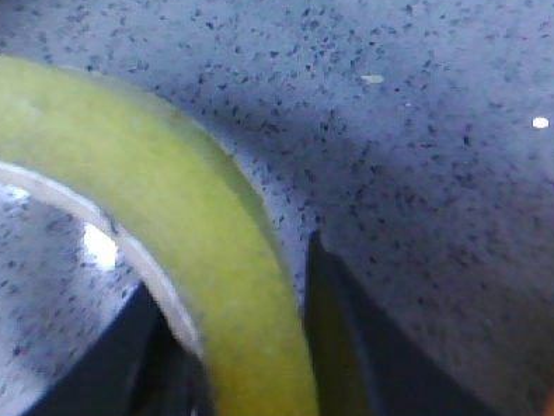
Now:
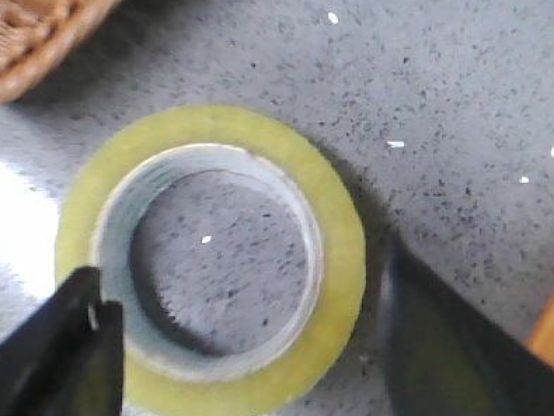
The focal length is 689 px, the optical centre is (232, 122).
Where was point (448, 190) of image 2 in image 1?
[440, 139]
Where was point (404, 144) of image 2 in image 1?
[383, 78]
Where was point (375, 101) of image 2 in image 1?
[345, 21]
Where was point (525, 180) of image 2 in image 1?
[542, 123]
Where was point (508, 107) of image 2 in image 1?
[521, 25]
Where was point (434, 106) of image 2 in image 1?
[423, 25]
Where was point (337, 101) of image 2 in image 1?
[294, 23]
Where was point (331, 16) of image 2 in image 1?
out of view
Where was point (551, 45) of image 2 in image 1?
out of view
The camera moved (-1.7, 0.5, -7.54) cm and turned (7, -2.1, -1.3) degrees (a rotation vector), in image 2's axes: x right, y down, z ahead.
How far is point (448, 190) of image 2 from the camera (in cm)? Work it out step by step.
Match in image 1: (440, 139)
Lens distortion: small
With the camera's turn undone = (440, 139) rotated by (-7, 2.1, 1.3) degrees = (469, 230)
Disparity in y = 230 - 190 = 40 px
Pixels from centre = 230 - 122 = 108 px
Depth = (focal length · move down - pixels from centre · move ahead) / disparity = (689 · 0.5 - 108 · (-7.54)) / 40 = (344.5 - (-814.32)) / 40 = 1158.82 / 40 = 29.0 cm
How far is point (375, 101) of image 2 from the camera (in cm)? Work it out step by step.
Match in image 1: (345, 21)
Lens distortion: small
With the camera's turn undone = (345, 21) rotated by (-7, 2.1, 1.3) degrees = (371, 108)
Disparity in y = 108 - 101 = 7 px, too small to triangulate
Estimated depth ≈ 29.7 cm
